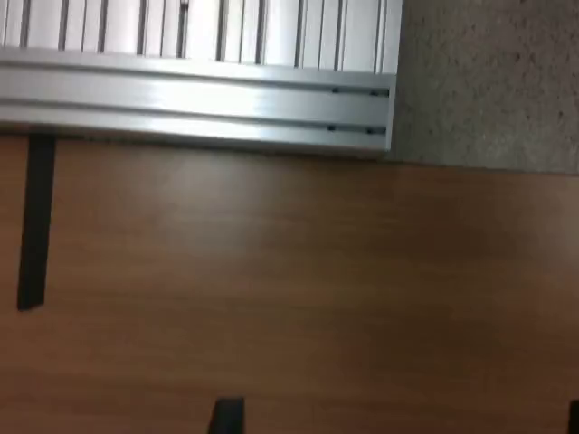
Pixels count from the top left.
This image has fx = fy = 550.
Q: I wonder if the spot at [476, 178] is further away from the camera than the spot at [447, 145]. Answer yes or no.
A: no
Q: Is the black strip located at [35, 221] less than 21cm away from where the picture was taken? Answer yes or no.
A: no
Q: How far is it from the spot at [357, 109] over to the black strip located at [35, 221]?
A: Somewhere around 29.1cm.
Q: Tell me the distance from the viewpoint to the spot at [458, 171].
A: I'd say 47.8cm.
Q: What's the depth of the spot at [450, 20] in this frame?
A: It's 121.0cm away.
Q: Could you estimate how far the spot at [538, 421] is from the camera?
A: 47.6cm or so.
